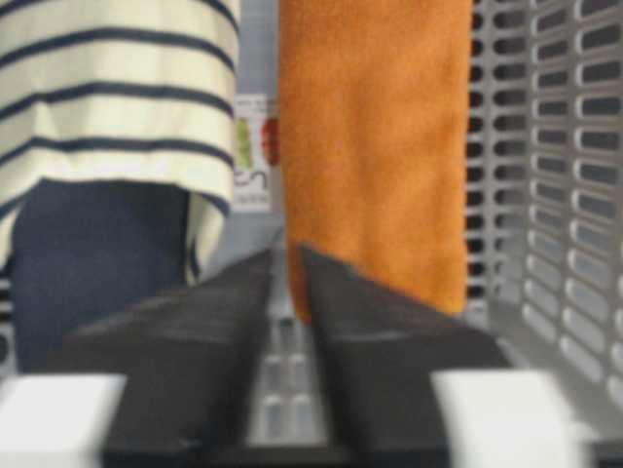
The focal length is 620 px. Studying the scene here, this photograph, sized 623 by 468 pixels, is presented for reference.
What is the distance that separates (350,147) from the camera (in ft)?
0.797

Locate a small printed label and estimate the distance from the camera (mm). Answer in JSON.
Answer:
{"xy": [255, 146], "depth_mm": 301}

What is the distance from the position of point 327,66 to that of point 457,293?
10.2 centimetres

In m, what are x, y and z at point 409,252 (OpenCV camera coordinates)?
(0.042, 0.009, 0.241)

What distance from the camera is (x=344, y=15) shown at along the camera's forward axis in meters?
0.242

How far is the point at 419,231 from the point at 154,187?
12.4 cm

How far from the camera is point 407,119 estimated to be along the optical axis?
242mm

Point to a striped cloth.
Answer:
[107,97]

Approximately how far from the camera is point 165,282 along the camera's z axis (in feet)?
0.925

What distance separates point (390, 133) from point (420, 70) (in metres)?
0.027

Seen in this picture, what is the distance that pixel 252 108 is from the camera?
0.979ft

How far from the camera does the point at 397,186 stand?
0.791 feet

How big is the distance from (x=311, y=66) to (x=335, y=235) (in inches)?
2.63

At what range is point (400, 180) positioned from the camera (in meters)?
0.241

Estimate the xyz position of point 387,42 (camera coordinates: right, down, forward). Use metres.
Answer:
(0.034, -0.073, 0.242)

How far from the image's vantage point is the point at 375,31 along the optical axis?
242 mm

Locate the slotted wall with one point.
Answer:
(554,146)
